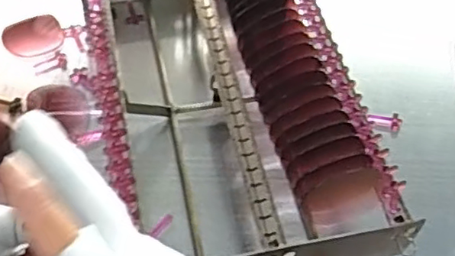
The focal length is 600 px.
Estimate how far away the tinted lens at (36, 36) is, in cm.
54.6
